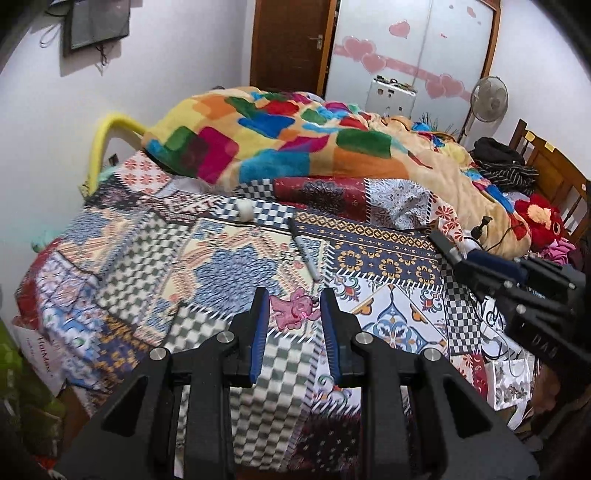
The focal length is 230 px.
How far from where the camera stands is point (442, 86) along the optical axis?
1.407m

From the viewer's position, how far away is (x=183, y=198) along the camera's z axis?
1.445ft

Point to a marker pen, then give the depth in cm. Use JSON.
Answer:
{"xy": [305, 254], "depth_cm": 35.5}

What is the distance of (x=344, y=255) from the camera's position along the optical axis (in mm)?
366

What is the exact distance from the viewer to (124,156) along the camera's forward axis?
100.5 centimetres

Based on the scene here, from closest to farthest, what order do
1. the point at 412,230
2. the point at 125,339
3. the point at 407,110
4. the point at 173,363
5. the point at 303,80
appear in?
the point at 173,363, the point at 125,339, the point at 412,230, the point at 407,110, the point at 303,80

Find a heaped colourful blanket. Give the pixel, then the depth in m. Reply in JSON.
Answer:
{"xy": [296, 147], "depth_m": 0.499}

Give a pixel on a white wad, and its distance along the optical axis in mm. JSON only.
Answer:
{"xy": [245, 211], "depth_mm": 379}

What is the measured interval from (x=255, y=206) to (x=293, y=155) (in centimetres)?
16.2

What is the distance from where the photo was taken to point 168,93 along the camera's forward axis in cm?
117.8

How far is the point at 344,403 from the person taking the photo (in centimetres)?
21.3

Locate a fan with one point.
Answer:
(489, 99)

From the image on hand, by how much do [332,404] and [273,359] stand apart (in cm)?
9.2

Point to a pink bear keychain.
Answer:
(294,312)

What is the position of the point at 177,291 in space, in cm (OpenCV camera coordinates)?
(-17.4, 7.9, 29.3)

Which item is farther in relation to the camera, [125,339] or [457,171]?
[457,171]

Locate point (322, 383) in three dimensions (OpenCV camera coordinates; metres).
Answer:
(0.032, 0.174, 0.230)

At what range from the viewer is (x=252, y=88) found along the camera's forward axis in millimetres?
880

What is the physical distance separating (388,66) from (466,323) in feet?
6.685

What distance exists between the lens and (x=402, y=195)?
46.2cm

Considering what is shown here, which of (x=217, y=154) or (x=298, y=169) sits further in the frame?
(x=217, y=154)
